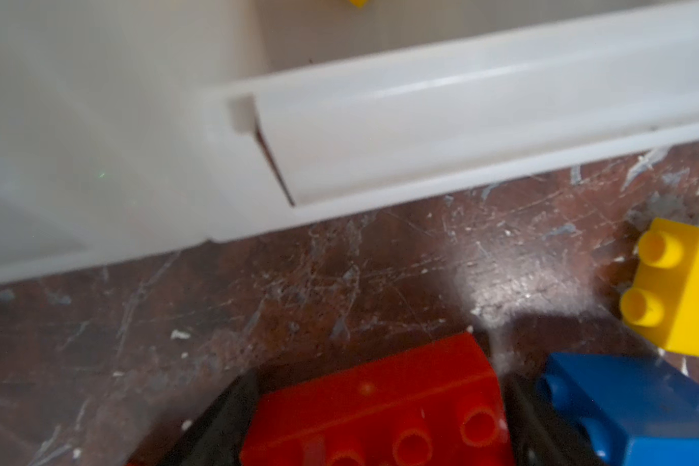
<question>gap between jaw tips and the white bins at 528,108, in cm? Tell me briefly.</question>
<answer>The gap is 8.0 cm.</answer>
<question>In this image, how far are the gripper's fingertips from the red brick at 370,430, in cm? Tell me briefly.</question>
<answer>My estimate: 1.6 cm.</answer>
